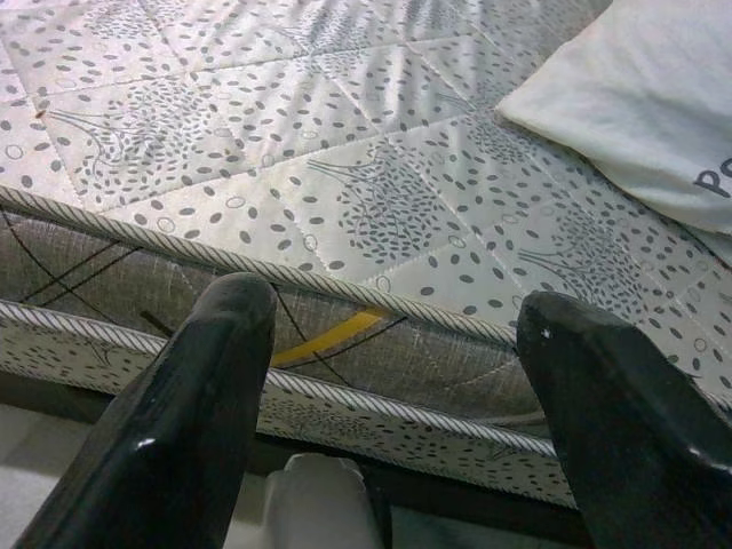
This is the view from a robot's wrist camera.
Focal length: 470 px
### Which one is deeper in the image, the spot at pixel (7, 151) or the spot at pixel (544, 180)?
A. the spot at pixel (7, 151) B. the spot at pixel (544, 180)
B

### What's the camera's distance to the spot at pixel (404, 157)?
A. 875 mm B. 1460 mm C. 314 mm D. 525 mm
C

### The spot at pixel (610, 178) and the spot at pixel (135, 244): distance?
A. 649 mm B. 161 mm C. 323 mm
C

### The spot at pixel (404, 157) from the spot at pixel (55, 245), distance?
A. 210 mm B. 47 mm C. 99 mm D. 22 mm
A

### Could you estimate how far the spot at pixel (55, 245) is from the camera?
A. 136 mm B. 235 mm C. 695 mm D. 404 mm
B

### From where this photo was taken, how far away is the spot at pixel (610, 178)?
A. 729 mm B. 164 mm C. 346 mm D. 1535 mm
C

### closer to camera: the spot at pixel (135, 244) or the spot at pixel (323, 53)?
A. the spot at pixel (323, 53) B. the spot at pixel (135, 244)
B

